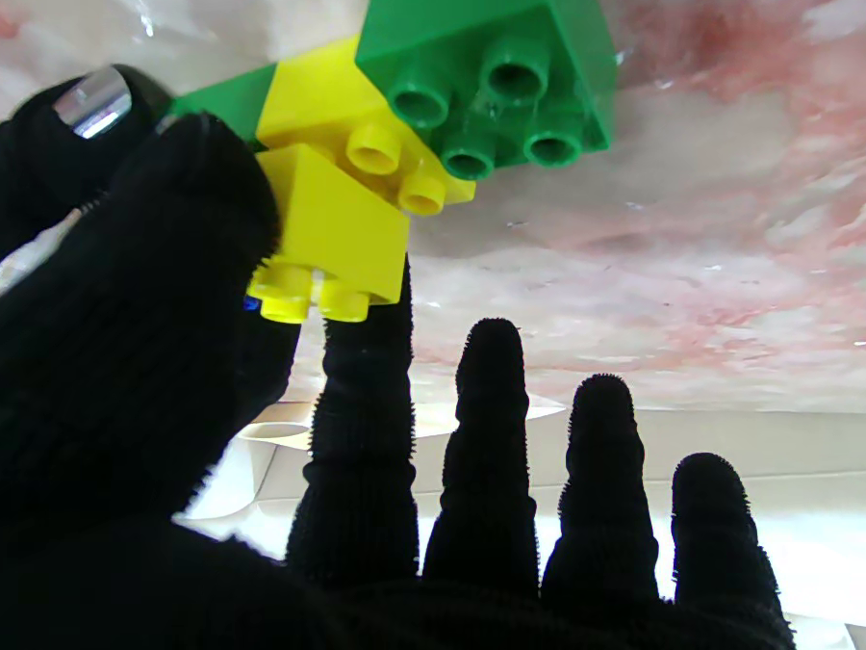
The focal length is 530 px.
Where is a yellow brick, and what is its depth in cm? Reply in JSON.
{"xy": [327, 112], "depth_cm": 9.5}
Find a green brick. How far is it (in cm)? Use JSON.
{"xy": [485, 56], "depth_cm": 7.6}
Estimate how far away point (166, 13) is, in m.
0.101
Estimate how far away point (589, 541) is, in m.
0.124
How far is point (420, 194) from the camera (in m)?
0.104
